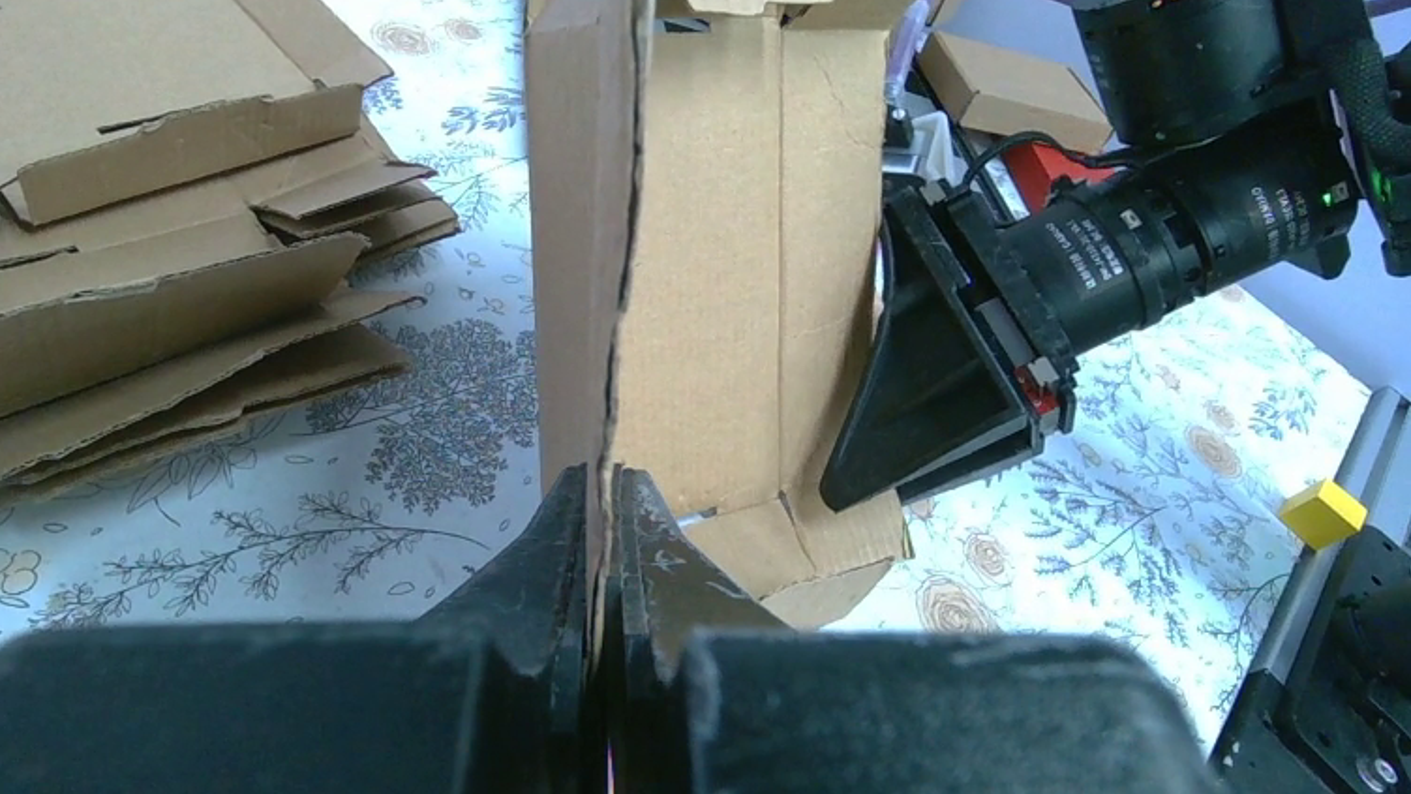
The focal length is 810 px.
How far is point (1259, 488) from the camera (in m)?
0.466
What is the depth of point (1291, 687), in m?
0.367
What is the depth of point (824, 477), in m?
0.309
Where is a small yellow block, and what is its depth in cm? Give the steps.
Location: (1323, 513)
Opposite edges: (1300, 538), (1346, 492)
Size in the image = √((1346 − 1300)² + (538 − 492)²) = 65 px
Real size ≈ 3.5 cm
Depth = focal length × real size ÷ size in the image = 810 × 3.5 ÷ 65 = 43.6 cm
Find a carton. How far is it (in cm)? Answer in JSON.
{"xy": [119, 184], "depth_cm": 28.4}
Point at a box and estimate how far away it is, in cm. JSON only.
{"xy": [704, 132], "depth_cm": 24.5}
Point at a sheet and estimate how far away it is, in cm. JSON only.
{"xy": [329, 517], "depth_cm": 27.1}
